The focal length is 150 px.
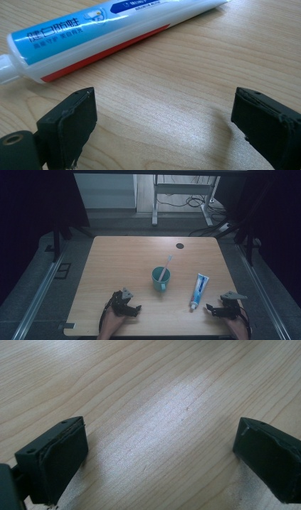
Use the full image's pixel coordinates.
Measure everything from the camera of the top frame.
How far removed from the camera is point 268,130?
0.206 feet

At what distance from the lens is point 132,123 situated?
10.7cm

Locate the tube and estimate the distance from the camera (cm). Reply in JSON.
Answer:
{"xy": [102, 32], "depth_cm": 11.0}

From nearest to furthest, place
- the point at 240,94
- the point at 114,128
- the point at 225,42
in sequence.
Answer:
the point at 240,94, the point at 114,128, the point at 225,42

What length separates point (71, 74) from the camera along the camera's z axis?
0.126 metres

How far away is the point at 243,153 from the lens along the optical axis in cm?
9.6

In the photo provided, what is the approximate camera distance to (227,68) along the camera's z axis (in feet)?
0.415

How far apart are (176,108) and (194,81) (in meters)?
0.026

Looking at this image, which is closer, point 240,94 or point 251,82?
point 240,94

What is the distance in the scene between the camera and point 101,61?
0.131 meters

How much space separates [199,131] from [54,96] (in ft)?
0.357

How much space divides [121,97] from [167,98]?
1.33 inches

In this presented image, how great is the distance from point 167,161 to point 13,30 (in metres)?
0.186

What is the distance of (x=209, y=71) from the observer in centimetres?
12.6

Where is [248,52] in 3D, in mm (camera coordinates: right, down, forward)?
(86, -29, 134)

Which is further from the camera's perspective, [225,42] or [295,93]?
[225,42]

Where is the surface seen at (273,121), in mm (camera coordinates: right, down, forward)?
(49, 15, 60)

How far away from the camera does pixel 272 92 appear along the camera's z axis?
116 millimetres
